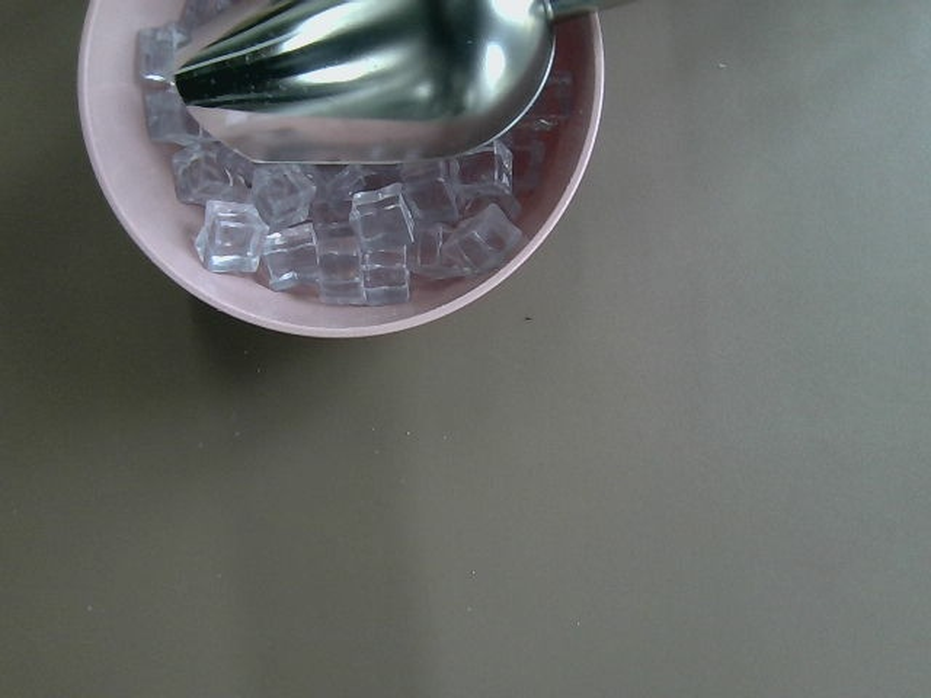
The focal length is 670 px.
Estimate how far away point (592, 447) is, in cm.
34.6
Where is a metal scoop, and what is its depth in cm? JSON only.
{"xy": [296, 80], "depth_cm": 25.3}
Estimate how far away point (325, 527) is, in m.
0.348
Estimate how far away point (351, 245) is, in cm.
29.5
